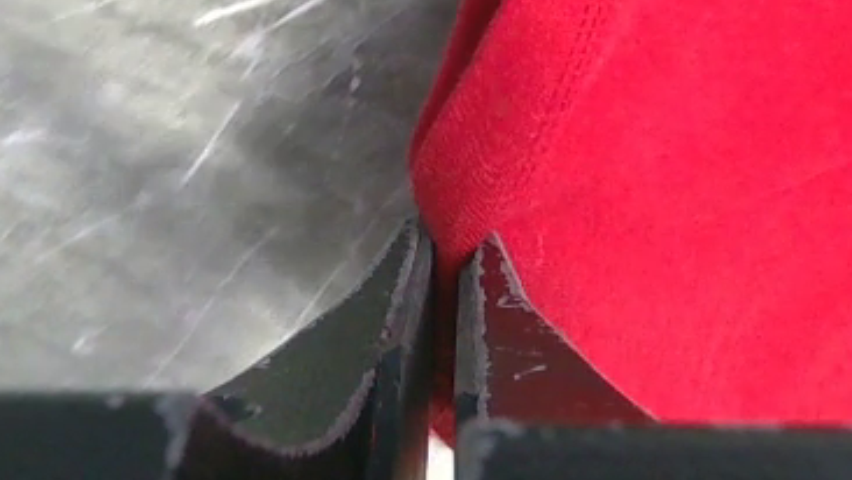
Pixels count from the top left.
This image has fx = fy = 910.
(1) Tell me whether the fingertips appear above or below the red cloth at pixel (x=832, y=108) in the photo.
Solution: below
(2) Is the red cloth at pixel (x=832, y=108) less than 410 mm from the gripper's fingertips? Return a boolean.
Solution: true
